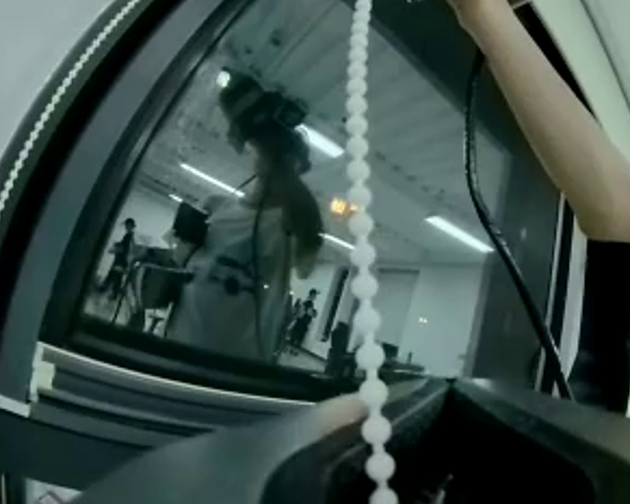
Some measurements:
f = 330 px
shallower of the spot at pixel <533, 59> and the spot at pixel <276, 319>:
spot at pixel <533, 59>
spatial distance the spot at pixel <533, 59> to the spot at pixel <282, 27> (centimetres):
31.5
the spot at pixel <304, 239> distance from lens (centimetres):
40.5
measured depth of the spot at pixel <202, 262> (centimetres):
35.4
3D distance between the spot at pixel <304, 239> and the spot at pixel <276, 319> (centimetres):
9.8
estimated 3D distance, the spot at pixel <180, 239> to the spot at pixel <202, 262> (centimetres):
3.2
the spot at pixel <282, 27> camera depth (centimetres):
38.6
